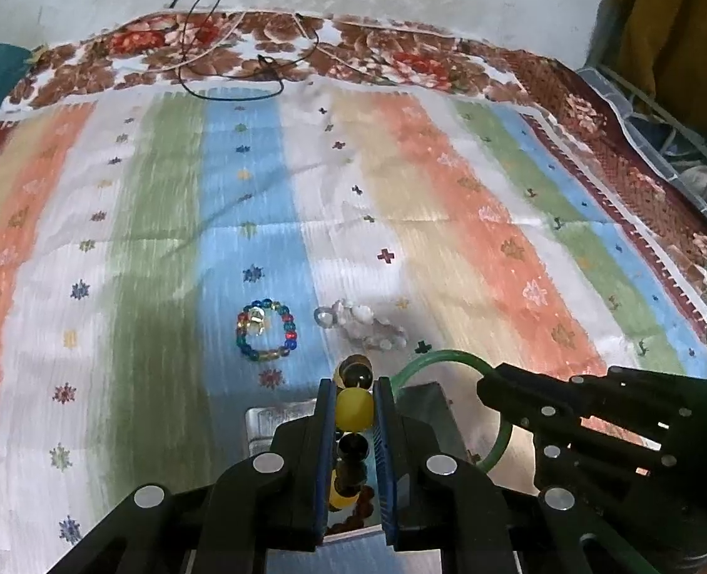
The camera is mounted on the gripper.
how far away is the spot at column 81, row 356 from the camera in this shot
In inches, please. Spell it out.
Eleven inches
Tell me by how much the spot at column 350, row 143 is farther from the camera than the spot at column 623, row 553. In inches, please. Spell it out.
Twenty inches
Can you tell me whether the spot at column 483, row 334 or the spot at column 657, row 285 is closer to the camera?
The spot at column 483, row 334
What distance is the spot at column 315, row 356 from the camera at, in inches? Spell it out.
Thirteen inches
